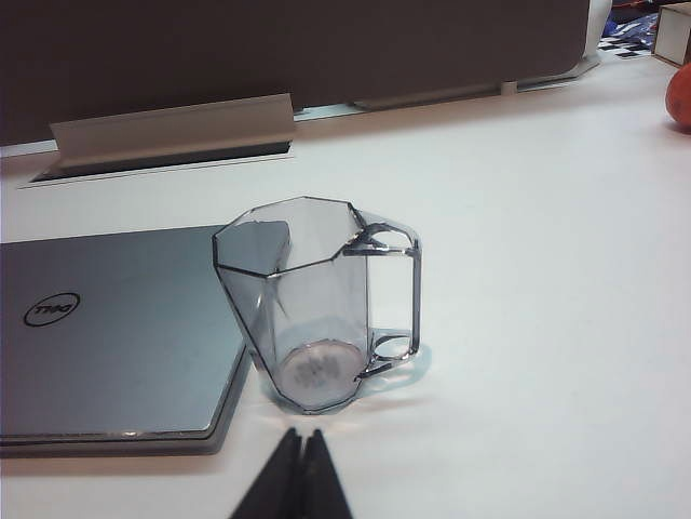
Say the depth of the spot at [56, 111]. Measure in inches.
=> 30.0
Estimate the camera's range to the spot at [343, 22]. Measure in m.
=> 0.672
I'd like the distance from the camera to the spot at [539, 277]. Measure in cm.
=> 35.8
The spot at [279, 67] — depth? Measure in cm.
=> 71.0
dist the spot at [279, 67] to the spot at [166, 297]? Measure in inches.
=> 18.1
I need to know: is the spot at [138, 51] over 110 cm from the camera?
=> No
